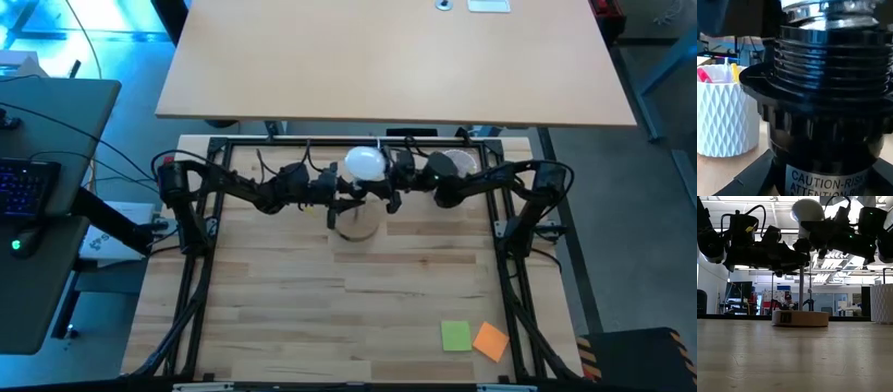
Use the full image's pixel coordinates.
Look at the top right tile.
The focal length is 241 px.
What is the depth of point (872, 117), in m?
0.063
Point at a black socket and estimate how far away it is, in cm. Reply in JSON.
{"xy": [830, 123], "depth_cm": 6.2}
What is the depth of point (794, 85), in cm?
6.9
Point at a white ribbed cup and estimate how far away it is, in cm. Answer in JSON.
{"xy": [720, 116], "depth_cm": 34.4}
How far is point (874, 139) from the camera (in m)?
0.069
